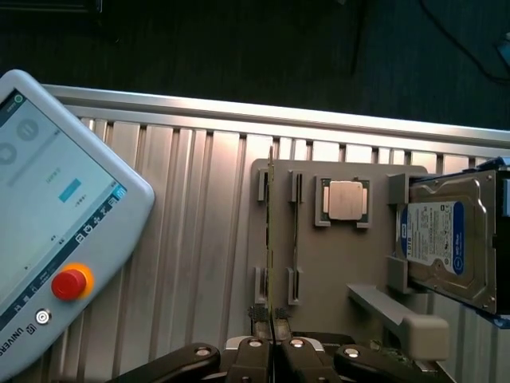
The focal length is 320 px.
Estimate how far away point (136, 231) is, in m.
0.327
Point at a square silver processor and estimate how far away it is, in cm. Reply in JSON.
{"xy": [344, 195], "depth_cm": 34.9}
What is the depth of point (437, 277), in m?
0.277
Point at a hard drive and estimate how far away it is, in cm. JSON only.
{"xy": [454, 223], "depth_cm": 25.6}
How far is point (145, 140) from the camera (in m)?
0.375
